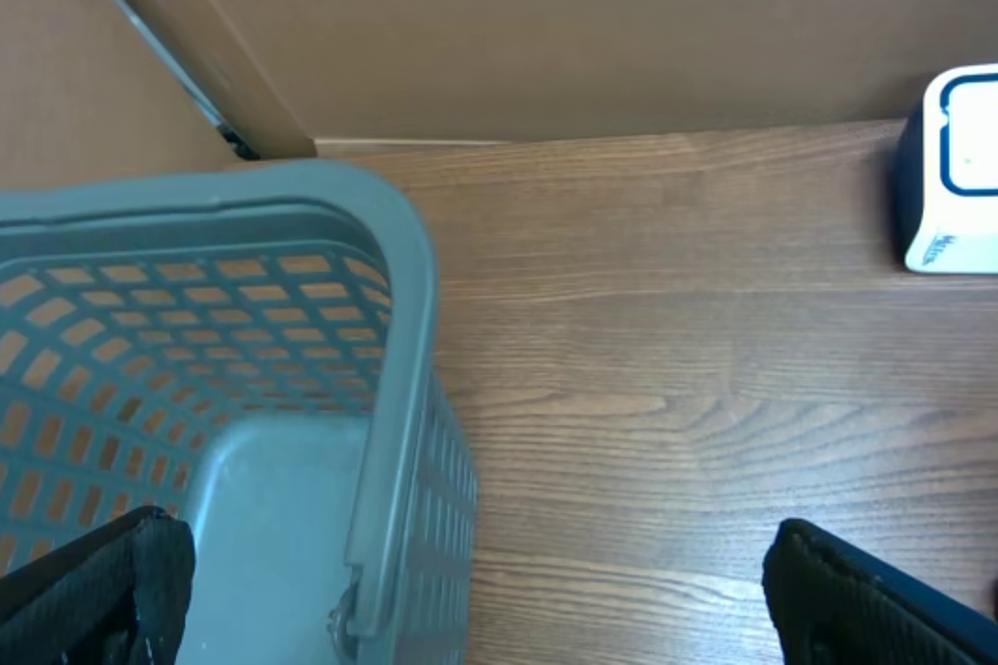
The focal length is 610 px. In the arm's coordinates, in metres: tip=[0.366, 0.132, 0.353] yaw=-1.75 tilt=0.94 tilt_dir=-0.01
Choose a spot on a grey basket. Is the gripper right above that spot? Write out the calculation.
Grey basket: at (139, 354)
Spot straight below the gripper: (588, 615)
Error right in the image ≈ -0.274 m
Error up in the image ≈ 0.152 m
Image right, in the arm's axes = (cos(yaw), sin(yaw)) = (cos(-1.75), sin(-1.75)) = (-0.178, -0.984)
Image up, in the arm's axes = (-sin(yaw), cos(yaw)) = (0.984, -0.178)
Move = error right * image right + error up * image up = -0.274 * (-0.178, -0.984) + 0.152 * (0.984, -0.178) = (0.198, 0.243) m
New position = tip + move = (0.366, 0.132) + (0.198, 0.243) = (0.564, 0.375) m
Distance to move = sqrt(0.198^2 + 0.243^2) = 0.313 m
Lined up (within 0.02 m)? 0.313 >= 0.02, so no
